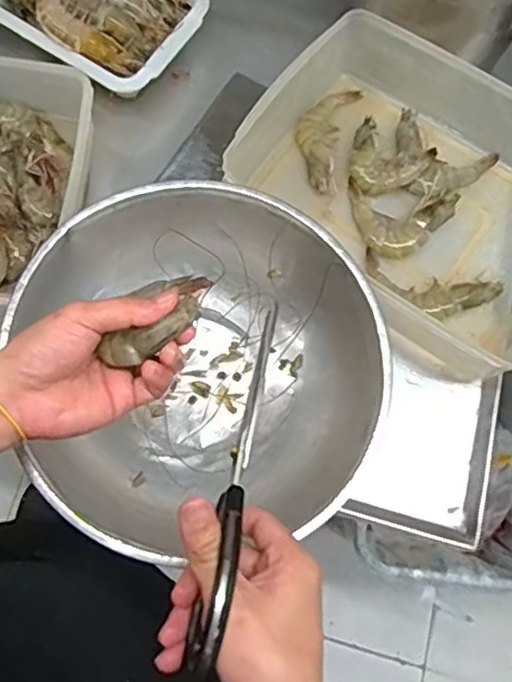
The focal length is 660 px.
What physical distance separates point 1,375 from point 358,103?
0.515 metres

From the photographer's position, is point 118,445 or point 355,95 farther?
point 355,95

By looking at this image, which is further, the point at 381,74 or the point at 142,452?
the point at 381,74

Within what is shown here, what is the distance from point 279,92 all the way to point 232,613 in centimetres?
48.4

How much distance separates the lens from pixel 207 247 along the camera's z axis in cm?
63.7

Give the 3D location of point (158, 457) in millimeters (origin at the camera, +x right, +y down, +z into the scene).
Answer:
(-93, 105, 616)

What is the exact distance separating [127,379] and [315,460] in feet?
0.586

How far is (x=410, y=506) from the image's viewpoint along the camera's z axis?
0.658 m

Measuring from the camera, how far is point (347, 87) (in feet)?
2.427

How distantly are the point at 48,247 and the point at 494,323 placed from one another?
44.3 cm

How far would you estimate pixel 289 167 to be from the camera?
70.7 cm

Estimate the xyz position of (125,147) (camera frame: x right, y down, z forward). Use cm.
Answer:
(-15.2, -22.5, 72.6)

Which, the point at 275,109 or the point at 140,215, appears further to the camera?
the point at 275,109

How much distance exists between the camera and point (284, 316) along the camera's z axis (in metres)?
0.641

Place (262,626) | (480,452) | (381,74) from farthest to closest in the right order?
(381,74) → (480,452) → (262,626)

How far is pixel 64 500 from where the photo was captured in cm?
49.7

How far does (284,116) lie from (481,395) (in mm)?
350

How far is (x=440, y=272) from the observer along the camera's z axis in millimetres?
684

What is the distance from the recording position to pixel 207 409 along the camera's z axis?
2.117 feet

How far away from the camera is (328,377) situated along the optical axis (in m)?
0.607

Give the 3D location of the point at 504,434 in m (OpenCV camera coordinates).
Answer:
(0.402, 0.146, 1.133)

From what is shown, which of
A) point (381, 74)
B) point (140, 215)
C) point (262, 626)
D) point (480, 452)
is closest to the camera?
point (262, 626)

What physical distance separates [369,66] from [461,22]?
0.102 metres
